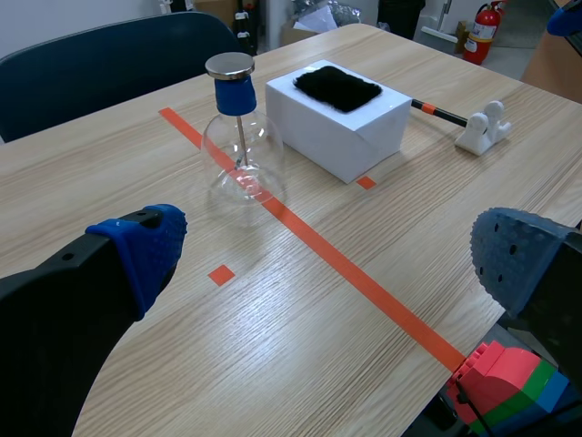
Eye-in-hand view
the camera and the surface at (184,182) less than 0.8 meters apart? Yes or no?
Yes

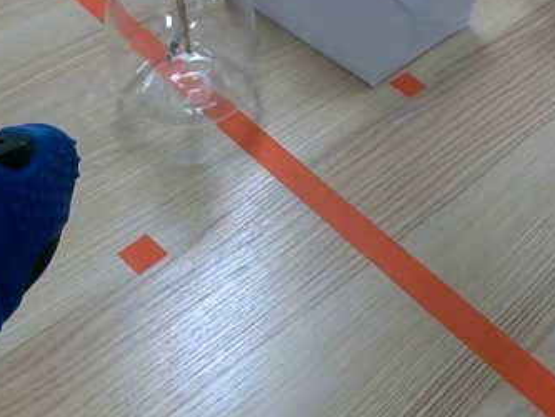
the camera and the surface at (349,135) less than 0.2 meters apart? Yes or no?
No

